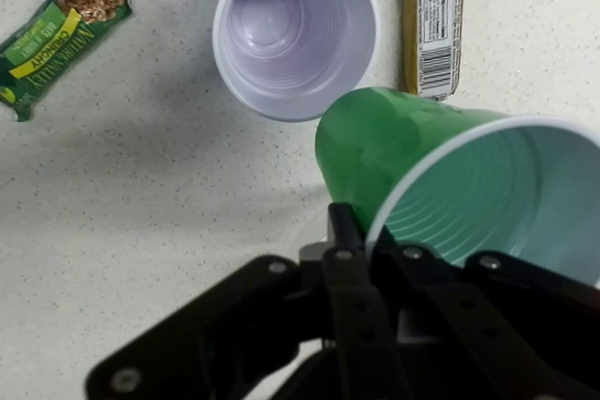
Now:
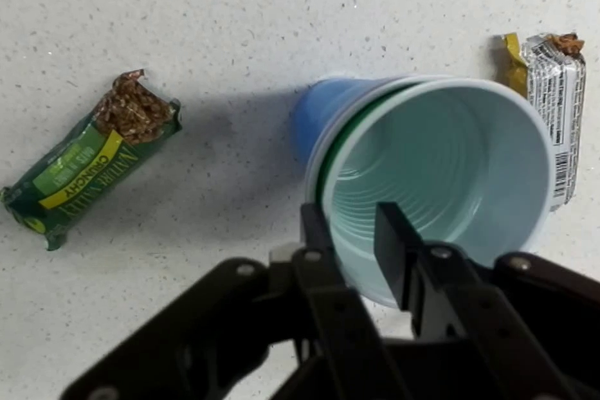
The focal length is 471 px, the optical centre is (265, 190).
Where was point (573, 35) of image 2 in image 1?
out of view
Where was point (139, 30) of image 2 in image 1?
out of view
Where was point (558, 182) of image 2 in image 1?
[440, 72]
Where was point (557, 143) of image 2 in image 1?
[441, 38]
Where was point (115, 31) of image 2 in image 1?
out of view
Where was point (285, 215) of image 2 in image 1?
[223, 99]
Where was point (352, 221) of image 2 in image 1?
[269, 85]
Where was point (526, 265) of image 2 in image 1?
on the gripper
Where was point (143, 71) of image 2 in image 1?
out of view
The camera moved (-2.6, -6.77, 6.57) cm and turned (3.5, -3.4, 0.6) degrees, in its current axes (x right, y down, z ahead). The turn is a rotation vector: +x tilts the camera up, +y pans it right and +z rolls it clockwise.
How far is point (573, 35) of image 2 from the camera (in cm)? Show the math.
Match in image 1: out of view, so can't triangulate
Estimated depth ≈ 28.9 cm
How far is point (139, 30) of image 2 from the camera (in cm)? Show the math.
Match in image 1: out of view, so can't triangulate
Estimated depth ≈ 27.3 cm
